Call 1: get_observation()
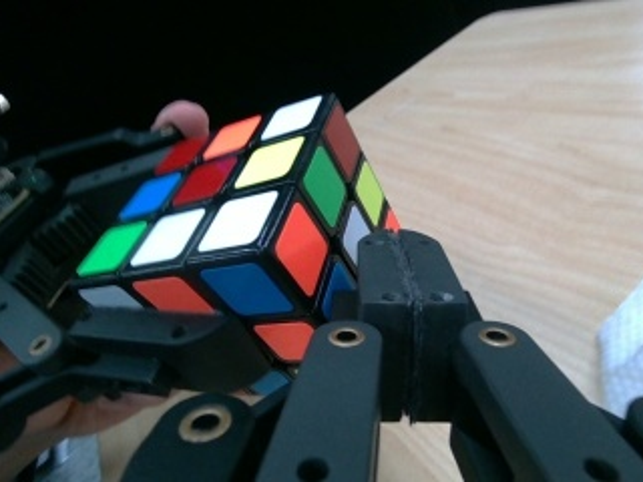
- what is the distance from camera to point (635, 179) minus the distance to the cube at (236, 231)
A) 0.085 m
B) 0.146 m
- B
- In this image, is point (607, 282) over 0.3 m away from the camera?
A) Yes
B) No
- B
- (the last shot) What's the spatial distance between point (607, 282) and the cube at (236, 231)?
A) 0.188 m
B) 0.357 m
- A
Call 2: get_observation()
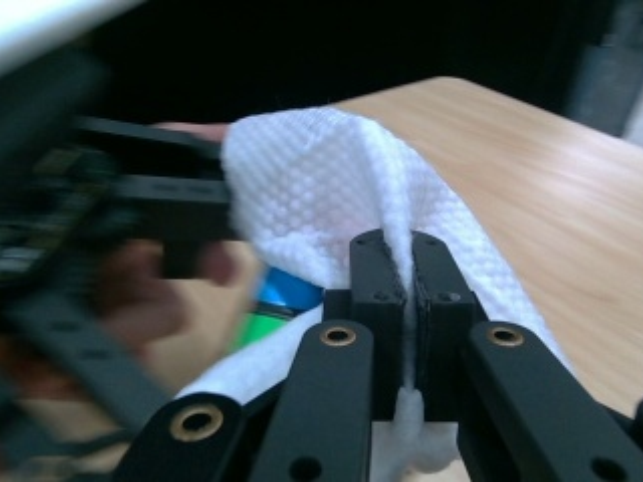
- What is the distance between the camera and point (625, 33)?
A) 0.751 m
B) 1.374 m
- B
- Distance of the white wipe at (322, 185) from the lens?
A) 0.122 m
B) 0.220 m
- A
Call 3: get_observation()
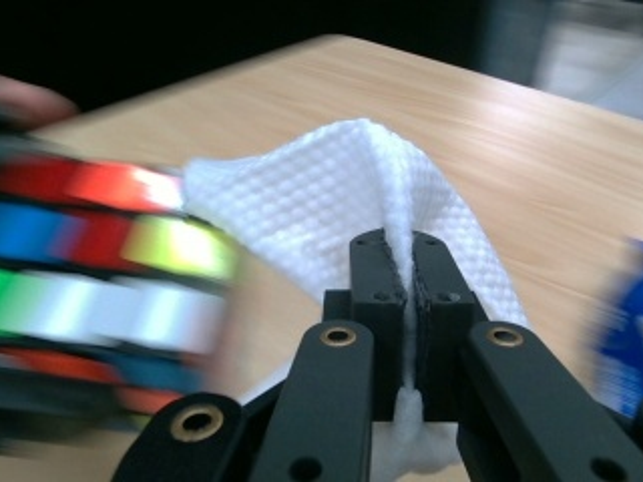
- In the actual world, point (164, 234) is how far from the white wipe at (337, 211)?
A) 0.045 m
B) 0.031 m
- A
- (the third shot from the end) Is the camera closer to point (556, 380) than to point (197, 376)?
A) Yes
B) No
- A
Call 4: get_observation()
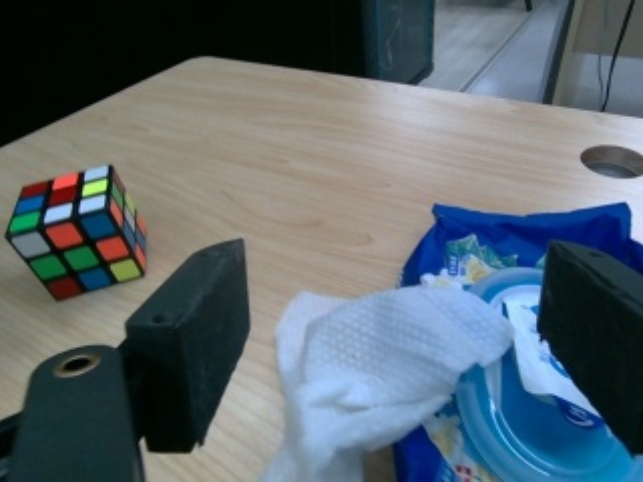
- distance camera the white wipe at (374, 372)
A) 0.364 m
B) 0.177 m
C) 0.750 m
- B
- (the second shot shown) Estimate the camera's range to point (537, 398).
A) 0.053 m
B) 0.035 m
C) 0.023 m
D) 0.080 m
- A
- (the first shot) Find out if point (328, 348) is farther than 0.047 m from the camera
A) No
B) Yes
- B
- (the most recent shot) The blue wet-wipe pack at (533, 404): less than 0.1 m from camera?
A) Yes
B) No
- B
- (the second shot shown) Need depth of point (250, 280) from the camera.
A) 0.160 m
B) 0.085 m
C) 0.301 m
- C
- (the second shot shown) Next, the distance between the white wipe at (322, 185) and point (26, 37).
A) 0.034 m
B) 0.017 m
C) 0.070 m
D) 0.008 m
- C
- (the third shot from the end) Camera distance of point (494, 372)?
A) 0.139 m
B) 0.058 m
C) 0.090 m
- B
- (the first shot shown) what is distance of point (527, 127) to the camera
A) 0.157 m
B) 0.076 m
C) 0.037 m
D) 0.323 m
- D
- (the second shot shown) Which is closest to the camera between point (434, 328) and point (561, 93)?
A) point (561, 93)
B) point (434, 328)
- B
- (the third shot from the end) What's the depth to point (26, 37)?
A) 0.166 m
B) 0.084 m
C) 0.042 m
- B
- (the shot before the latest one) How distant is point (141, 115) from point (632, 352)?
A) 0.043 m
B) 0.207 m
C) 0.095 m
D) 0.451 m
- D
